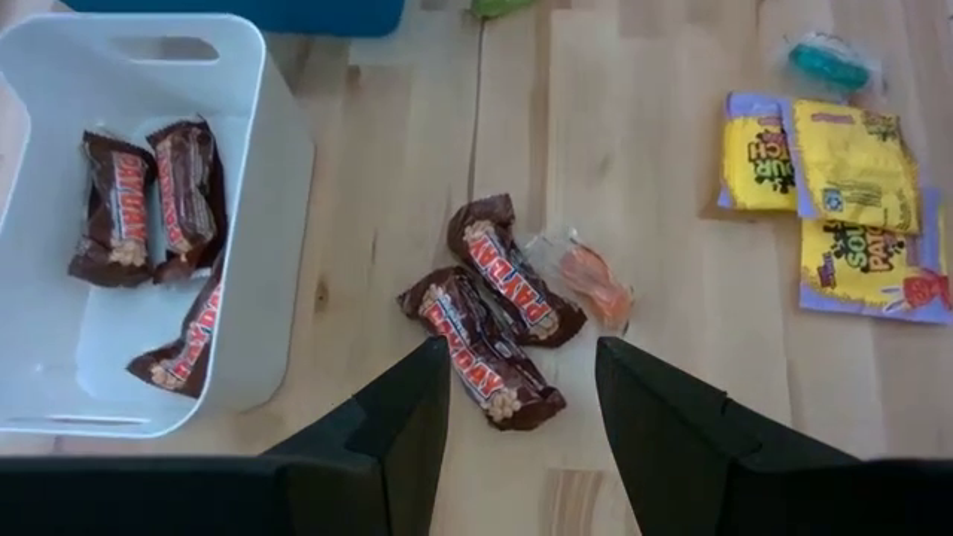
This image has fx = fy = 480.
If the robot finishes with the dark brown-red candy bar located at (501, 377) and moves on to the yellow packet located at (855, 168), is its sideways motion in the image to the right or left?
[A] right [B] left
[A]
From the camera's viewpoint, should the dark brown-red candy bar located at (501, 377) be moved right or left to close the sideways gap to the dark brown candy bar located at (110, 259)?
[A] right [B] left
[B]
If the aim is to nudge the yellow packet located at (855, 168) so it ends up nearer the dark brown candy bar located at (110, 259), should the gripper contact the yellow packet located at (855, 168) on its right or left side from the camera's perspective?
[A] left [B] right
[B]
